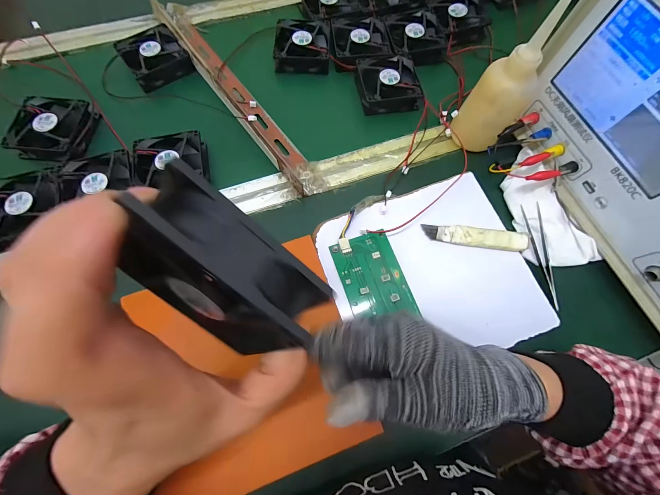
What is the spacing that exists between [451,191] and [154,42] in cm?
45.3

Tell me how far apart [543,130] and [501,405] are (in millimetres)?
322

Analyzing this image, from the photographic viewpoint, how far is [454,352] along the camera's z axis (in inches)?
6.70

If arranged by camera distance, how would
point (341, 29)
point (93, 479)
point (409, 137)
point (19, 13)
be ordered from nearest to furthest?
point (93, 479), point (409, 137), point (341, 29), point (19, 13)

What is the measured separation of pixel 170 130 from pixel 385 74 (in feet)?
1.02

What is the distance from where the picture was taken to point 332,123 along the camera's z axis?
0.46 metres

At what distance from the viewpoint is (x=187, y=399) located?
11.1 cm

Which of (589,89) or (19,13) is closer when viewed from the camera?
(589,89)

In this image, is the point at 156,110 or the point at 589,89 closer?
the point at 589,89

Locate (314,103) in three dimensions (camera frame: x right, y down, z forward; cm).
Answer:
(-2.4, -22.3, 44.6)

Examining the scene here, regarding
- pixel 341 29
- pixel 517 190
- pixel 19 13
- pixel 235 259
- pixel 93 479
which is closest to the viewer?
pixel 235 259

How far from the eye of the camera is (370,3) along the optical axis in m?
0.45

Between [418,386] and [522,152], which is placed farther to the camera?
[522,152]

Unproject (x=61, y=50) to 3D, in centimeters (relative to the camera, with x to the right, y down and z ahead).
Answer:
(-39.9, -29.3, 42.8)

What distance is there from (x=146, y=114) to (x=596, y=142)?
0.55 meters

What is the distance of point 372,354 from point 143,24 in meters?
0.59

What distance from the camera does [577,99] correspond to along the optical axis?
301 mm

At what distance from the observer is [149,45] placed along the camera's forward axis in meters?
0.40

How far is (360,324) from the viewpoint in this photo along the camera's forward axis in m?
0.18

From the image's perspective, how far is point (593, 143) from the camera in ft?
0.99

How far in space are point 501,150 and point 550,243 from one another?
0.425ft

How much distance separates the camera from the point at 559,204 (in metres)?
0.34

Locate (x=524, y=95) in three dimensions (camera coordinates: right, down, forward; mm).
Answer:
(209, -164, 310)
